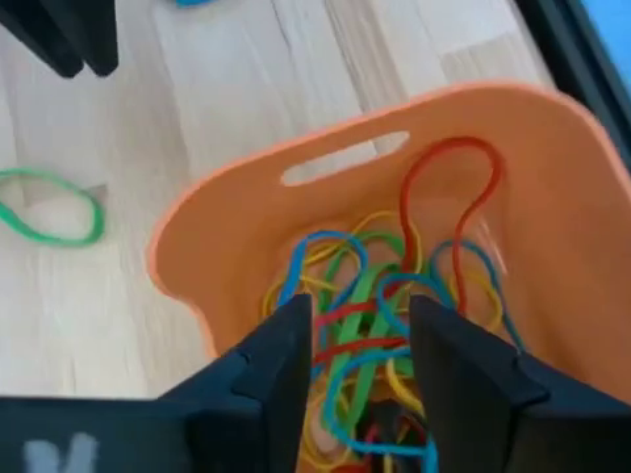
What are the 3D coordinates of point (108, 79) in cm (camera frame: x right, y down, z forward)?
(-11.7, -8.9, 23.8)

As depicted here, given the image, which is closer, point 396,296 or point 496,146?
point 496,146

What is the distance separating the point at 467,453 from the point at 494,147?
0.375ft

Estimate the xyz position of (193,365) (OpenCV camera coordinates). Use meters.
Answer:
(-0.058, 0.062, 0.201)

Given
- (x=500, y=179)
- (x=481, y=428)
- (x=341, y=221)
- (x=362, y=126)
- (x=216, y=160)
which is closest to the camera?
(x=481, y=428)

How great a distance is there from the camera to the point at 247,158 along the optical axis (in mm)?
133

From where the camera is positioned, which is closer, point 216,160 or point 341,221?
point 341,221

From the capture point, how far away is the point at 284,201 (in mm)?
164

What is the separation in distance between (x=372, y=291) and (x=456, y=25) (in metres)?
0.151

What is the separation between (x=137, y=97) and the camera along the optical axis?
9.21 inches

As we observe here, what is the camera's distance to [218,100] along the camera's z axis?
22.9 cm

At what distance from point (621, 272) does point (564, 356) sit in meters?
0.057

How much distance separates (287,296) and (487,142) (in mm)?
103

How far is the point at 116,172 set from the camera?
226mm

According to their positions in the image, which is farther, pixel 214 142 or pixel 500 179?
pixel 214 142

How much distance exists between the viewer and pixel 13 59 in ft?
0.810

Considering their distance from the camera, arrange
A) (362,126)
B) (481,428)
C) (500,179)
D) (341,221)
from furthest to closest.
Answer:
(341,221), (500,179), (362,126), (481,428)

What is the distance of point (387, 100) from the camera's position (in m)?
0.221

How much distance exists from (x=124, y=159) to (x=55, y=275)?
70 mm

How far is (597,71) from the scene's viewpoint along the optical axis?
0.700 feet

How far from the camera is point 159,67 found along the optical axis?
0.776 feet

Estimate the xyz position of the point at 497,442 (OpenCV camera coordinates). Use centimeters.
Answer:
(2.7, 3.1, 6.3)
